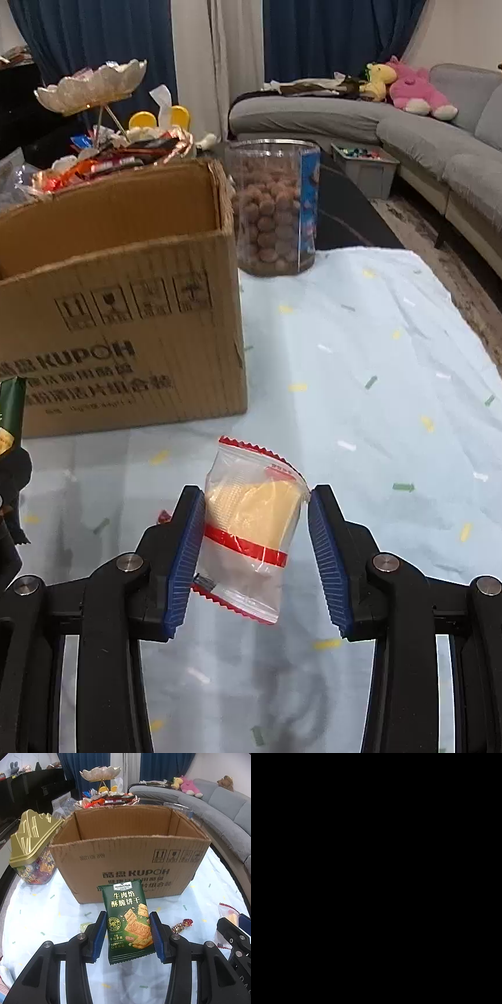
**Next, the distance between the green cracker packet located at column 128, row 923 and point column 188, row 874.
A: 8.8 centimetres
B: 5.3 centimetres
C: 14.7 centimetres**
C: 14.7 centimetres

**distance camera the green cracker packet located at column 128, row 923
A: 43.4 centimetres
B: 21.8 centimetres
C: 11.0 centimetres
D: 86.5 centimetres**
C: 11.0 centimetres

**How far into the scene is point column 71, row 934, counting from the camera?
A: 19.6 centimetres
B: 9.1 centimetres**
A: 19.6 centimetres

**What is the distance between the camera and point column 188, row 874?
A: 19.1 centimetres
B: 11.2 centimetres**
A: 19.1 centimetres

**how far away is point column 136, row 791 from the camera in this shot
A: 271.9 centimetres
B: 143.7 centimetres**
B: 143.7 centimetres

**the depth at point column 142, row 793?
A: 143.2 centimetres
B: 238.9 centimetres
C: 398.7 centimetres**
A: 143.2 centimetres

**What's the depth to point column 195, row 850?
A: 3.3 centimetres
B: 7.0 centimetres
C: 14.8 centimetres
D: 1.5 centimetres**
C: 14.8 centimetres

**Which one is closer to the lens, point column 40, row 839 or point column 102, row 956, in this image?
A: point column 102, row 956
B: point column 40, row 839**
A: point column 102, row 956

